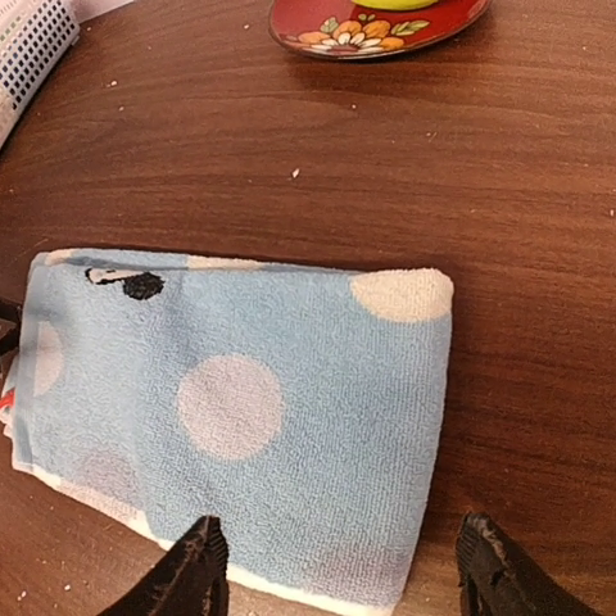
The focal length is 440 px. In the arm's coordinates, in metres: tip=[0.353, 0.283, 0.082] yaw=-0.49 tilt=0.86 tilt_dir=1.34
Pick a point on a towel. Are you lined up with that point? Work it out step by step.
Towel: at (265, 397)
Going straight down, the gripper lands at: (383, 519)
Gap right in the picture ≈ -0.045 m
Gap up in the picture ≈ 0.046 m
Picture right, in the arm's axes = (cos(yaw), sin(yaw)) = (cos(-0.49), sin(-0.49)) = (0.882, -0.471)
Picture up, in the arm's axes = (-sin(yaw), cos(yaw)) = (0.471, 0.882)
Move = gap right · picture right + gap up · picture up = -0.045 · (0.882, -0.471) + 0.046 · (0.471, 0.882) = (-0.018, 0.062) m
Goal = tip + move = (0.353, 0.283) + (-0.018, 0.062) = (0.335, 0.345) m
Length of the move = √((-0.018)² + 0.062²) = 0.065 m
Lined up (within 0.02 m)? 0.065 ≥ 0.02, so no
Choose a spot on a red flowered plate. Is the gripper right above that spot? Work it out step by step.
Red flowered plate: at (324, 28)
Going straight down, the gripper lands at: (383, 519)
Gap right in the picture ≈ -0.021 m
Gap up in the picture ≈ 0.287 m
Picture right, in the arm's axes = (cos(yaw), sin(yaw)) = (cos(-0.49), sin(-0.49)) = (0.882, -0.471)
Picture up, in the arm's axes = (-sin(yaw), cos(yaw)) = (0.471, 0.882)
Move = gap right · picture right + gap up · picture up = -0.021 · (0.882, -0.471) + 0.287 · (0.471, 0.882) = (0.117, 0.263) m
Goal = tip + move = (0.353, 0.283) + (0.117, 0.263) = (0.470, 0.546) m
Length of the move = √(0.117² + 0.263²) = 0.288 m
Lined up (within 0.02 m)? 0.288 ≥ 0.02, so no
